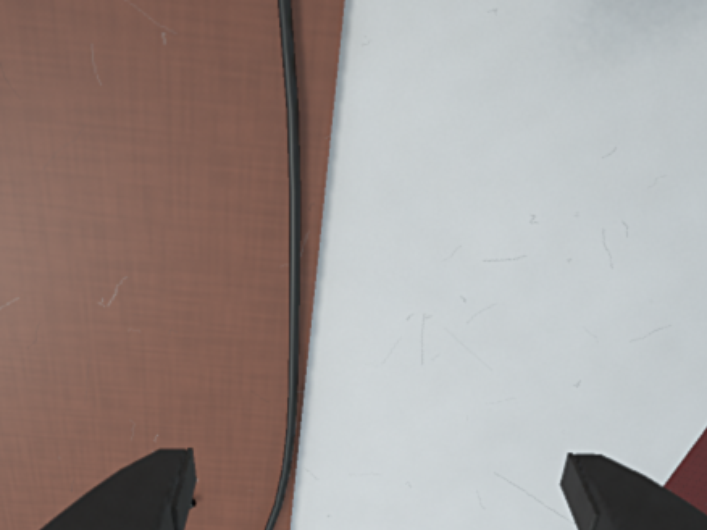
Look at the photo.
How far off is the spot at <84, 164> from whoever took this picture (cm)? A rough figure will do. 21 cm or so.
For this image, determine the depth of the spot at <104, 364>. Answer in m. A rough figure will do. I'd estimate 0.25 m.
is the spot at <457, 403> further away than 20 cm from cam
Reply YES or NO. YES
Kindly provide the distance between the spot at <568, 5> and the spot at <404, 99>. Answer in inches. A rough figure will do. 2 in or so.
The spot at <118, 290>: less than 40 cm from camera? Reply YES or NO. YES
